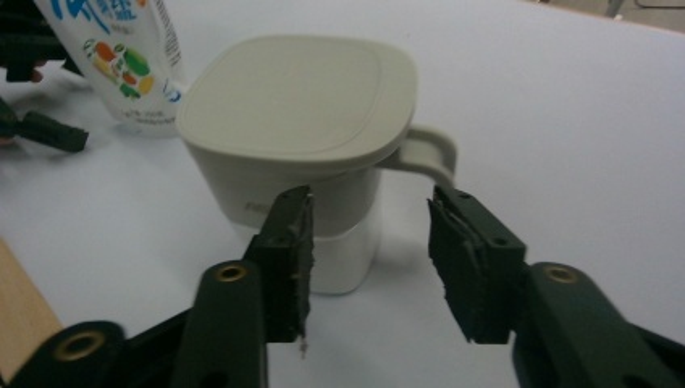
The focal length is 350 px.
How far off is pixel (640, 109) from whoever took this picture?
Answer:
27 cm.
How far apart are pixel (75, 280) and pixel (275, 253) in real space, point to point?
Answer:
22 cm.
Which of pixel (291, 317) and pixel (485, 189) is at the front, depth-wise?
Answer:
Pixel (291, 317).
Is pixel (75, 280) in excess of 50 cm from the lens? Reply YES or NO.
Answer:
NO.
